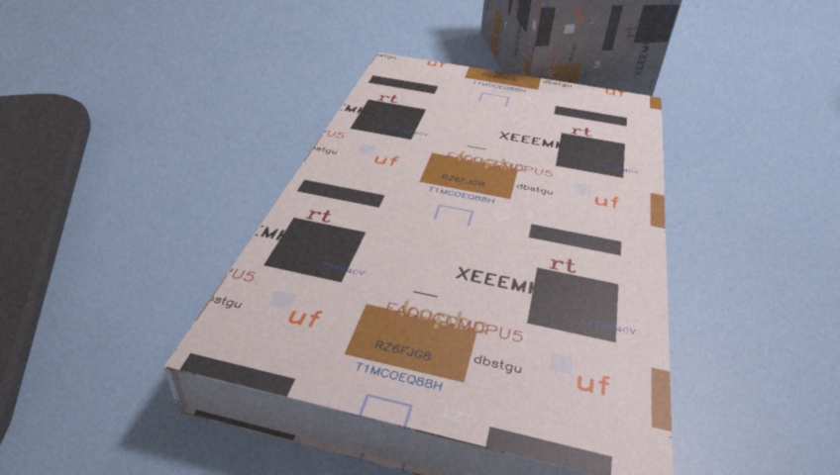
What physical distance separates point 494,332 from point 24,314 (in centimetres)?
16.0

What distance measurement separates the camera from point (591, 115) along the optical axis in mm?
318

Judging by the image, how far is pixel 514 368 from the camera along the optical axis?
0.20 meters

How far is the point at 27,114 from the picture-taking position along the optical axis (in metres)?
0.32

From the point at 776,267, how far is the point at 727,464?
0.10 m

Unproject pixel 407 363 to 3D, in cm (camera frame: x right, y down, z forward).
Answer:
(-0.4, 3.8, 20.3)

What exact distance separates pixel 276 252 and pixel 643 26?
0.22 metres

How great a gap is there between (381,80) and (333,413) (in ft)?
0.62

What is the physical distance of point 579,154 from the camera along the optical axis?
0.29 m

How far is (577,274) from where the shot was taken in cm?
23.6

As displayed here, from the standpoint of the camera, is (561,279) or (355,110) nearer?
(561,279)

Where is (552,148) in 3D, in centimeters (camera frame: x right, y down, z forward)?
(5.8, -3.9, 29.5)

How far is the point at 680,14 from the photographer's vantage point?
47.4 cm

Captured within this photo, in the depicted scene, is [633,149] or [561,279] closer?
[561,279]

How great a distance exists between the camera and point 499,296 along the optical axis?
0.742 feet

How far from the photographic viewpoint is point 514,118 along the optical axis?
31.2 centimetres

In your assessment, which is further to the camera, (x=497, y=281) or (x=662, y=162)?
(x=662, y=162)

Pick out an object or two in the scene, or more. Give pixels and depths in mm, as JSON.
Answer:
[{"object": "book", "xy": [455, 284], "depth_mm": 229}]
